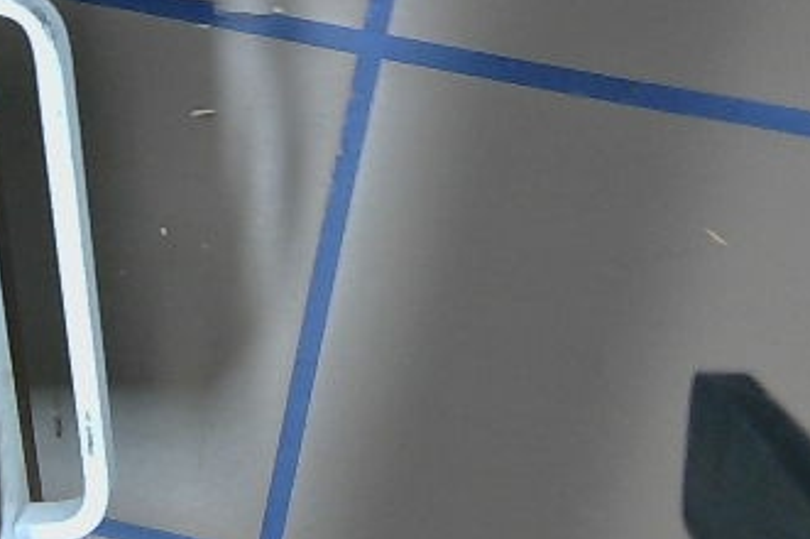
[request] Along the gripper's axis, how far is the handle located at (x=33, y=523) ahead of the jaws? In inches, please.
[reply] The handle located at (x=33, y=523) is 6.1 in ahead.
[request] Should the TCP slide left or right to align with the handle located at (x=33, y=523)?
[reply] Easy: left.
